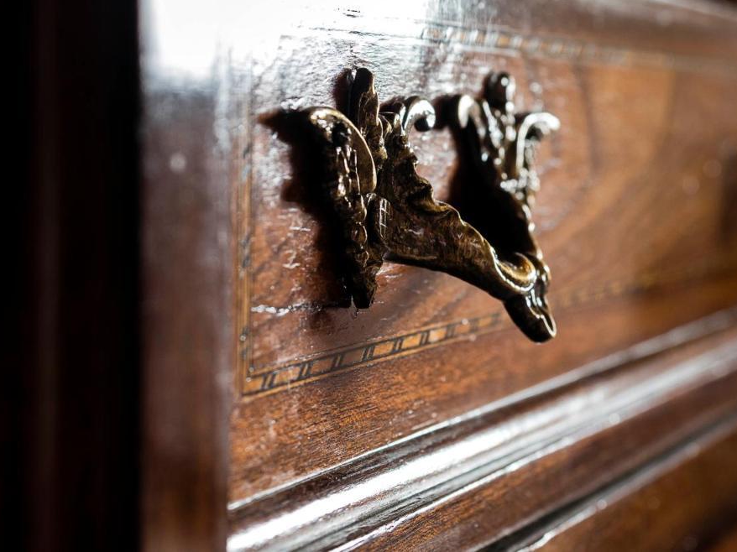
Input: Report the depth value at the antique furniture hardware at column 414, row 209.
(A) 7.9 inches
(B) 15.1 inches
(C) 4.2 inches
Output: (B)
Input: Could you estimate how far the surface at column 240, row 377 is from the camera?
(A) 8.5 inches
(B) 5.0 inches
(C) 14.5 inches
(D) 24.8 inches
Output: (C)
Input: depth of the surface at column 326, row 0
(A) 15.2 inches
(B) 5.4 inches
(C) 9.0 inches
Output: (A)
Input: Is the camera more than 30 inches away from the surface at column 443, row 149?
(A) Yes
(B) No
Output: (B)
Input: Let me know the depth of the surface at column 304, row 193.
(A) 14.9 inches
(B) 5.2 inches
(C) 8.8 inches
(D) 3.1 inches
Output: (A)
Input: Kindly provide the distance between the surface at column 240, row 377 and the antique furniture hardware at column 414, row 209.
(A) 10.0 inches
(B) 5.1 inches
(C) 2.6 inches
(D) 19.5 inches
Output: (C)
Input: Distance between the surface at column 304, row 193 and the surface at column 326, row 0 please
(A) 7.1 inches
(B) 12.7 inches
(C) 2.2 inches
(D) 4.0 inches
Output: (C)
